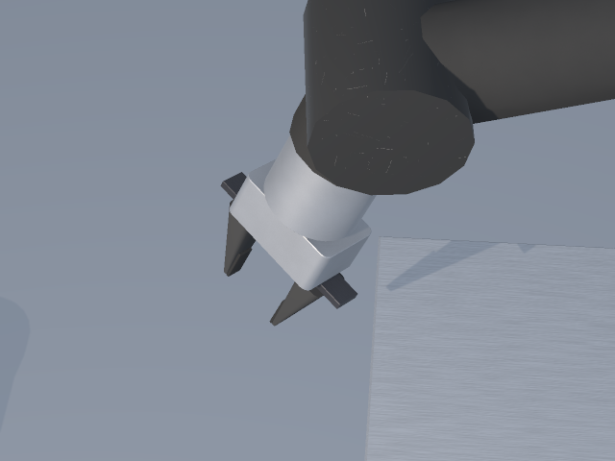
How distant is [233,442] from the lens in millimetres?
2174

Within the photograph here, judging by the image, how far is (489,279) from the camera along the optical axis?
4.773 feet

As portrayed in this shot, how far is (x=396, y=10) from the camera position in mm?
1093

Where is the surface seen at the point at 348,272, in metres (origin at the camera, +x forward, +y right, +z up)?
(2.329, 0.056, -0.057)

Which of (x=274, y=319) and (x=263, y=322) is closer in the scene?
(x=274, y=319)

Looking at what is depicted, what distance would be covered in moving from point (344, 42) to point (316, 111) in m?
0.049

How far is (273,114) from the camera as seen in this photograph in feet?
8.203

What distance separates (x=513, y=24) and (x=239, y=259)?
0.322 metres

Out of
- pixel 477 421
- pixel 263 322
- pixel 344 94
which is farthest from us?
pixel 263 322

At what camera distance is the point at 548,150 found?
2451 mm

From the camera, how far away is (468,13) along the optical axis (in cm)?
108.4

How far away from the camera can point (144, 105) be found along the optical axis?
8.254ft

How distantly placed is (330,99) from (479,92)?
0.096 metres

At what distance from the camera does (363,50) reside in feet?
3.528

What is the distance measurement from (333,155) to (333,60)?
0.062 m

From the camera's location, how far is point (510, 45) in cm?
106.8

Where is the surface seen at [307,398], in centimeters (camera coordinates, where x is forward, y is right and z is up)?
(221.1, 0.1, -21.8)

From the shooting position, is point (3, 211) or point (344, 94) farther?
point (3, 211)

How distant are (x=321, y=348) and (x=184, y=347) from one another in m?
0.183

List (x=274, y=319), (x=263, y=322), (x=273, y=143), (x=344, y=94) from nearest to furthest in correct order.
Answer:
1. (x=344, y=94)
2. (x=274, y=319)
3. (x=263, y=322)
4. (x=273, y=143)

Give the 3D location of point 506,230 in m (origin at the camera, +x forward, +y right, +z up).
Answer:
(2.367, 0.278, 0.001)

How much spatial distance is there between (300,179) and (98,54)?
146.6 cm
